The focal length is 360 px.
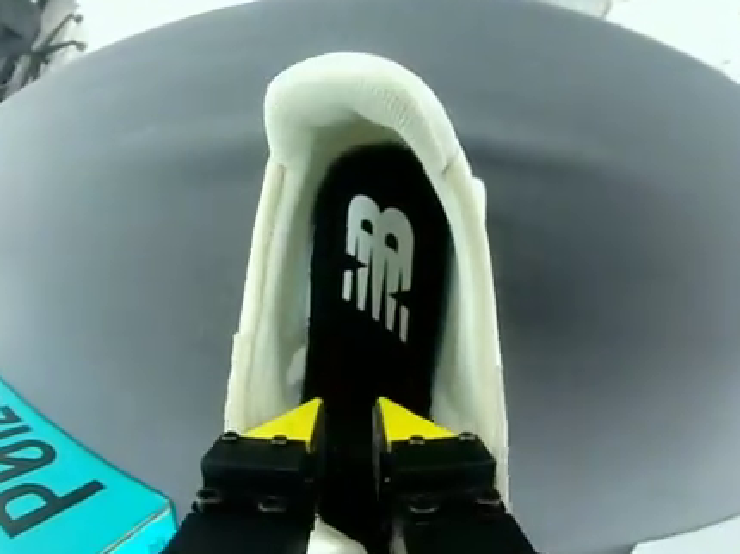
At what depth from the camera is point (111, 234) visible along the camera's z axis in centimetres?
22.0

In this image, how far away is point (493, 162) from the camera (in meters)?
0.179

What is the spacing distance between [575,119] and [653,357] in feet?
0.477

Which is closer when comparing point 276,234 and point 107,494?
point 276,234

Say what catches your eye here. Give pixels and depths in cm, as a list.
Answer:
- black insole (377,257): 14.0 cm

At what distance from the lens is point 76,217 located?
9.00 inches

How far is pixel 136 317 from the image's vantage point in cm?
21.4

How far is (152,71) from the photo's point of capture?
8.66 inches

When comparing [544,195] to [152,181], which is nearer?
[544,195]

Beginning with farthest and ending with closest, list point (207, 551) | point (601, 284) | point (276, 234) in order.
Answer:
point (601, 284), point (276, 234), point (207, 551)

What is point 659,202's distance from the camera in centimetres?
16.2

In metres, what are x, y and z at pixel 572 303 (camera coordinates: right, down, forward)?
(0.107, 0.015, 0.172)

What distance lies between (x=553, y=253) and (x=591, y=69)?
0.124m

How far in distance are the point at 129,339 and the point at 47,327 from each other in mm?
129

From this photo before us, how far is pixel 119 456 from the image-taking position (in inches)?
8.61

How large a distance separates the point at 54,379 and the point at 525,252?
0.394 meters

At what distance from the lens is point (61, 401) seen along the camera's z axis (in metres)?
0.232

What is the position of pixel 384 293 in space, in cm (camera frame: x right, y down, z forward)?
(0.6, 0.6, 14.1)
